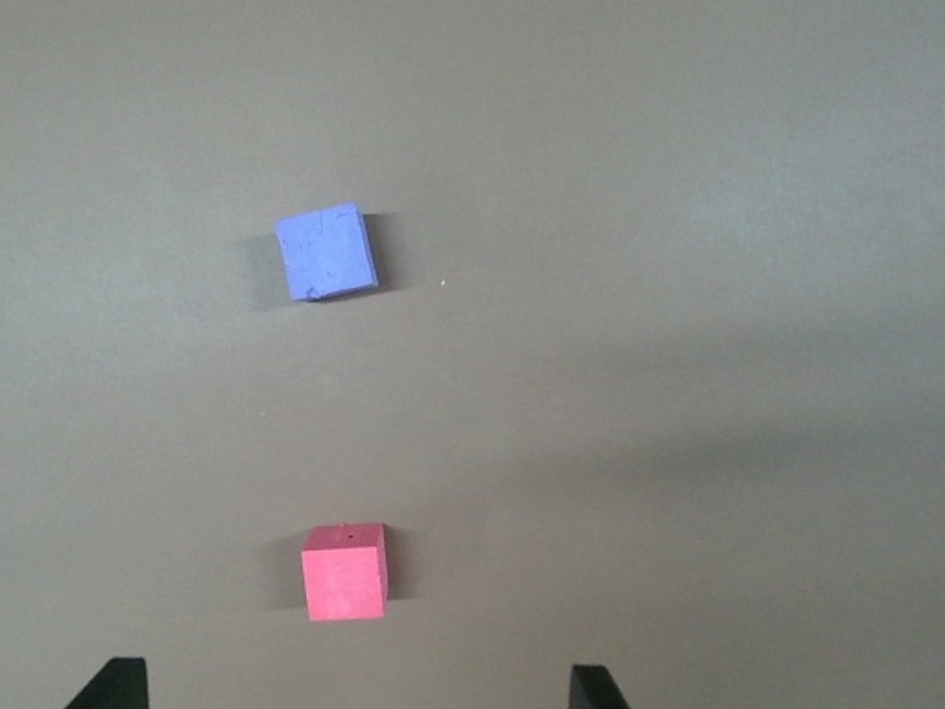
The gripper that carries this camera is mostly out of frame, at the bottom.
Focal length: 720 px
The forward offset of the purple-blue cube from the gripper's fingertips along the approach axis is 367 mm.
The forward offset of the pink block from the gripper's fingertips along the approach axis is 387 mm.
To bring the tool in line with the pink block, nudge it left.
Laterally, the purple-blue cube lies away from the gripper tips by 50 mm left.
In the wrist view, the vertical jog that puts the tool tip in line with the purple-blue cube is 169 mm up.
